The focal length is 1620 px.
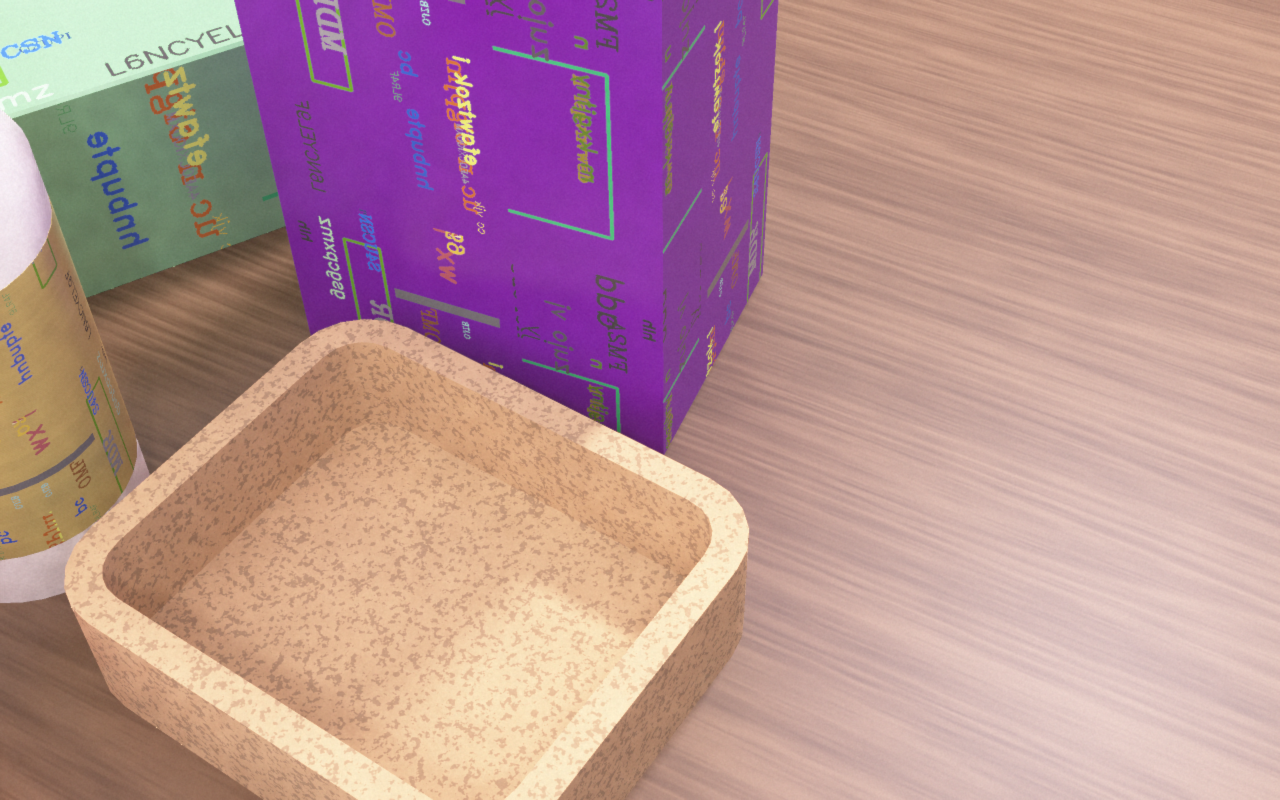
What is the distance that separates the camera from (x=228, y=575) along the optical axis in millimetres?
348

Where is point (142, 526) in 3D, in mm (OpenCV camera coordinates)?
(-100, 25, 326)

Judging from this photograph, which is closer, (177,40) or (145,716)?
(145,716)

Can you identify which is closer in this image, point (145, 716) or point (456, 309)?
point (145, 716)

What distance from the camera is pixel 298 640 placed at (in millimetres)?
336

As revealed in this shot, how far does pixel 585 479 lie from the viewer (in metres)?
0.344

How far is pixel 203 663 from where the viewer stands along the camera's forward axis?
30.1cm

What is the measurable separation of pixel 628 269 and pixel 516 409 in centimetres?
3.9

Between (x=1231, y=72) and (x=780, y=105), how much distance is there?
132mm

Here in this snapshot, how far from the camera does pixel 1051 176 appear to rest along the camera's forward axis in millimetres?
440

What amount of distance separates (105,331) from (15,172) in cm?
11.6

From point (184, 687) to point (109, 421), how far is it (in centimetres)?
6.8

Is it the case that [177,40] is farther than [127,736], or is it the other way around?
[177,40]

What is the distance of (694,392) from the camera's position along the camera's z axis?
38.2cm

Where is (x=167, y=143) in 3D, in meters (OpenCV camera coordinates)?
(-0.115, -0.062, 0.394)

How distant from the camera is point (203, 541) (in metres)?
0.345

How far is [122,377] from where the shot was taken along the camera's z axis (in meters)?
0.393
